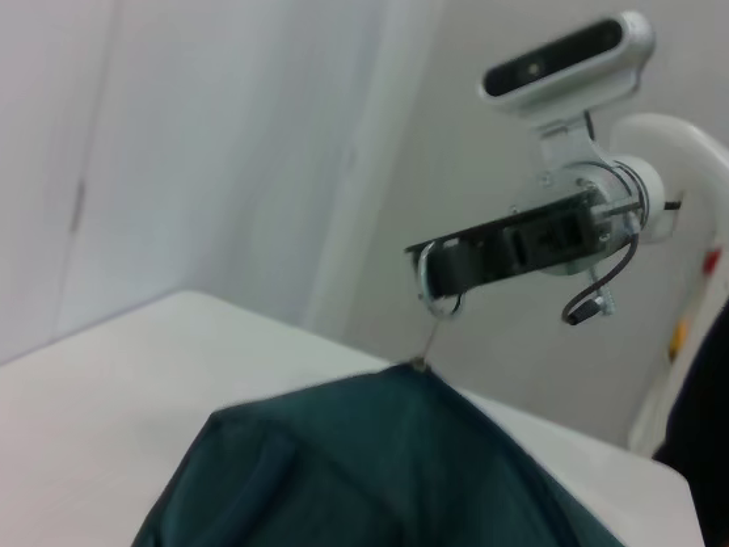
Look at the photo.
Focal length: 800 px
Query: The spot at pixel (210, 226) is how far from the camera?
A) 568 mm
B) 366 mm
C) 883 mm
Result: C
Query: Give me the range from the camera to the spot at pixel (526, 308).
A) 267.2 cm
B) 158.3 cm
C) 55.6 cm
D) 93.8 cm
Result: B
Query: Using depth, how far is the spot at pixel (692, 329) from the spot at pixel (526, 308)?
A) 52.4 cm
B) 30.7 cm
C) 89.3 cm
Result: B
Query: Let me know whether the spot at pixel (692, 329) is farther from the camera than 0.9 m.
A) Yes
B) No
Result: A
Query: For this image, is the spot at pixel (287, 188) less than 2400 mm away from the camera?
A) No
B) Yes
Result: B
